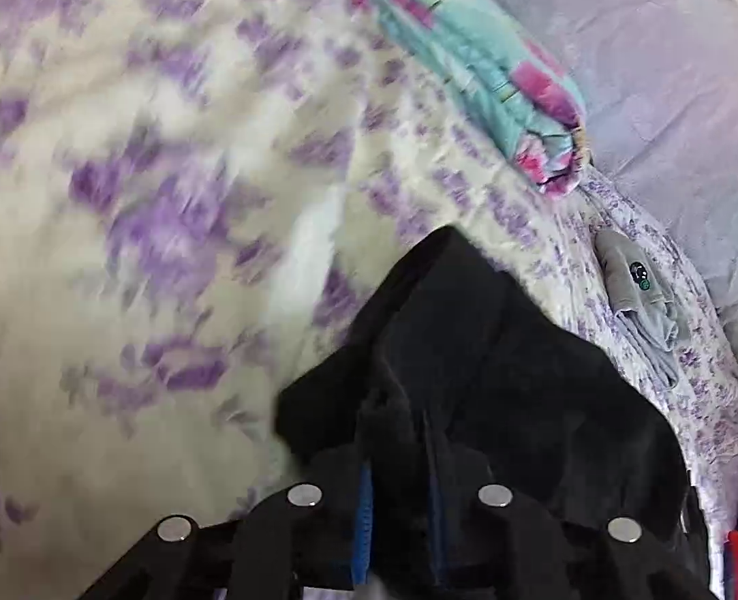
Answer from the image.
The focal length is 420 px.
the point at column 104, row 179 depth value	10.0 cm
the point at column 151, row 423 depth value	8.3 cm
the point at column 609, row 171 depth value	78.8 cm
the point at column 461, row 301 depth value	16.7 cm
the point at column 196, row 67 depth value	16.0 cm
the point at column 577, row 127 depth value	42.7 cm
